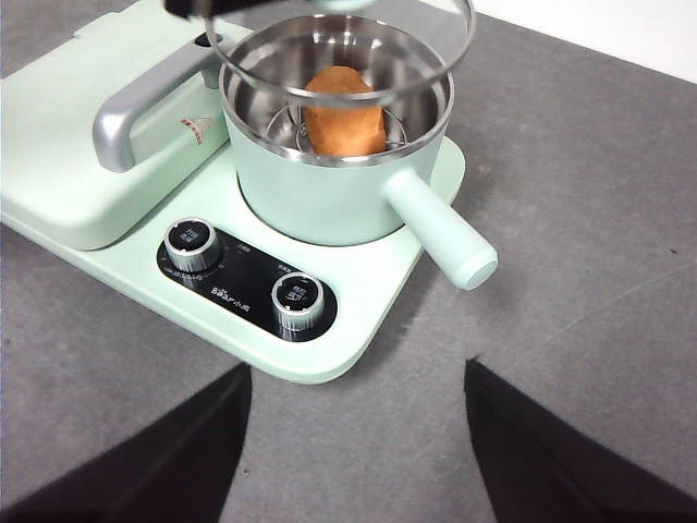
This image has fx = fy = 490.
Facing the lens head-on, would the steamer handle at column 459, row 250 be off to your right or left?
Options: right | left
left
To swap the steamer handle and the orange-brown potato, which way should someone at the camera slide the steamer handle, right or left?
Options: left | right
left
